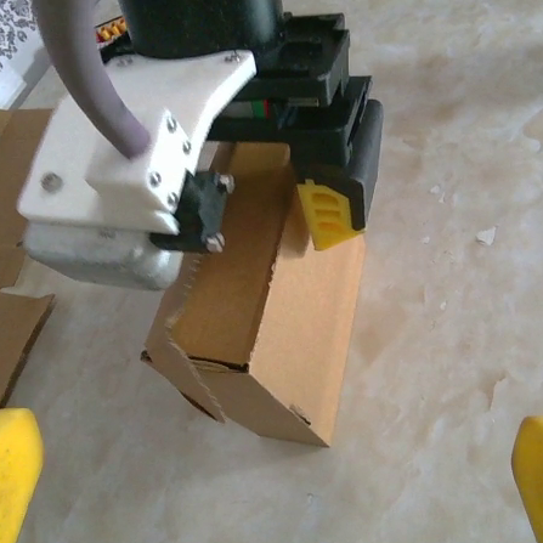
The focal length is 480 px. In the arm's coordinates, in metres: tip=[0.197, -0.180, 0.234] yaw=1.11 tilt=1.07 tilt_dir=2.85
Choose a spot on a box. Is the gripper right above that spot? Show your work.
Box: pixel (249, 335)
Where the gripper would land: (390, 530)
Gap right in the picture ≈ -0.032 m
Gap up in the picture ≈ 0.059 m
Picture right, in the arm's axes = (cos(yaw), sin(yaw)) = (cos(1.11), sin(1.11)) = (0.445, 0.896)
Picture up, in the arm's axes = (-sin(yaw), cos(yaw)) = (-0.896, 0.445)
Move = gap right × picture right + gap up × picture up = -0.032 × (0.445, 0.896) + 0.059 × (-0.896, 0.445) = (-0.067, -0.002) m
Target = tip + move = (0.197, -0.180) + (-0.067, -0.002) = (0.130, -0.182) m
Length of the move = √((-0.067)² + (-0.002)²) = 0.067 m
Lined up (within 0.02 m)? 0.067 ≥ 0.02, so no
